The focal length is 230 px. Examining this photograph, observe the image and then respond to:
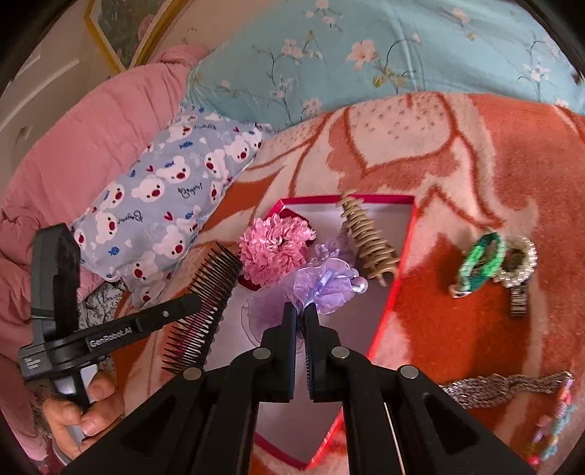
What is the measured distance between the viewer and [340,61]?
0.320 metres

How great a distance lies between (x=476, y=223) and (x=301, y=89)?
433mm

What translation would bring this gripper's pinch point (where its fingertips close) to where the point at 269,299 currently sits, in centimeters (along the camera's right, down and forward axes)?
(-1.9, -0.6, 1.2)

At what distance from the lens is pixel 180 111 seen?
52.9 centimetres

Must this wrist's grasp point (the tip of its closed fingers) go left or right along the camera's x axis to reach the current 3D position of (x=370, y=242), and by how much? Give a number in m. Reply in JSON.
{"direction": "right", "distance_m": 0.062}

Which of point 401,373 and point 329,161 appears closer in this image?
point 401,373

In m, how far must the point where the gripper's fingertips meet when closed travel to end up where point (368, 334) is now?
0.085

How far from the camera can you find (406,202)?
9.33 inches

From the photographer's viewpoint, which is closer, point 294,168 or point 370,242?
point 370,242

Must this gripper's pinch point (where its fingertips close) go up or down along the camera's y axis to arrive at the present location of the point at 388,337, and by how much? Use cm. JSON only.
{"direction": "down", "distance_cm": 3.9}

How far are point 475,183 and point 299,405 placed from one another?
0.331 meters

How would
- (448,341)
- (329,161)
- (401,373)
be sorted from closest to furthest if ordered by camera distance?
(401,373) → (448,341) → (329,161)

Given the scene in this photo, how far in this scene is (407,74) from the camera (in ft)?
0.933

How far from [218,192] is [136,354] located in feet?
1.314

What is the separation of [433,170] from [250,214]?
1.067 ft

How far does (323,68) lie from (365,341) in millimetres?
479

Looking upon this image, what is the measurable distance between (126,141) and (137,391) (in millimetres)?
563

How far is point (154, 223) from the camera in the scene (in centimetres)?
38.4

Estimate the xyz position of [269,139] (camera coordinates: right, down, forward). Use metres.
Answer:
(-0.072, -0.295, 0.540)

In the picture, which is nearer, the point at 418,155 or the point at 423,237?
the point at 423,237

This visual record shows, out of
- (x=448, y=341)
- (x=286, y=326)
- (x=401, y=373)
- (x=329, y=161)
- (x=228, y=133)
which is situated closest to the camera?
(x=401, y=373)

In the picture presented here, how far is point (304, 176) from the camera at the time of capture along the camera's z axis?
0.397m

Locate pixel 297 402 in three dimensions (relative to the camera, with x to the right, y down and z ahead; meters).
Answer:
(0.001, 0.130, 0.161)

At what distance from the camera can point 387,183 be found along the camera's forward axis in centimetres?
29.2

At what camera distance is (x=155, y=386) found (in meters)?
0.233

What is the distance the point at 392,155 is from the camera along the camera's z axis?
1.020 feet

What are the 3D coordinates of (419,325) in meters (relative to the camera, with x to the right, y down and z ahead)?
(0.108, 0.065, 0.169)
